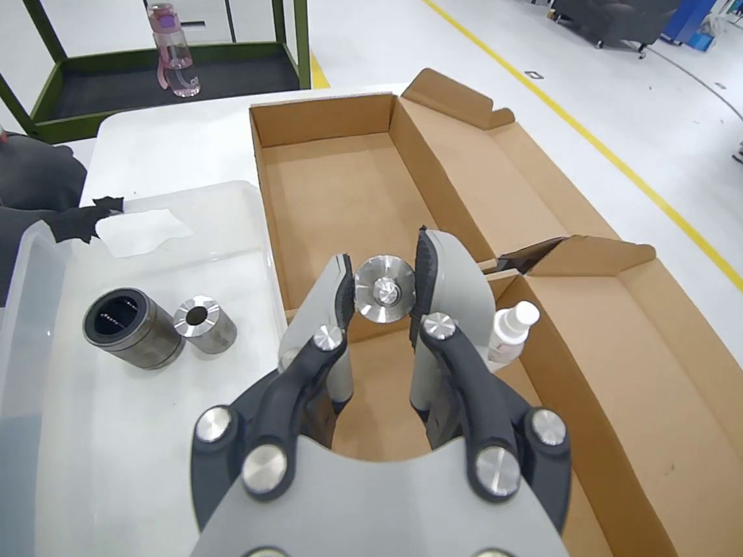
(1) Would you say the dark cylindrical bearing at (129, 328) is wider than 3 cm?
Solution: yes
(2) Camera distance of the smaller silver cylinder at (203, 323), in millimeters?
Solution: Its depth is about 266 mm.
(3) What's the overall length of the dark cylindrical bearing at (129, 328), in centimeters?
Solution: 8.3 cm or so.
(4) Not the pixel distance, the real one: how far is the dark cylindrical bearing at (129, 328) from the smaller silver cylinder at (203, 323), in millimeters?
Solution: 53 mm
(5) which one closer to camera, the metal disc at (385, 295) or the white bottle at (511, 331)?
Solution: It looks like the metal disc is nearer.
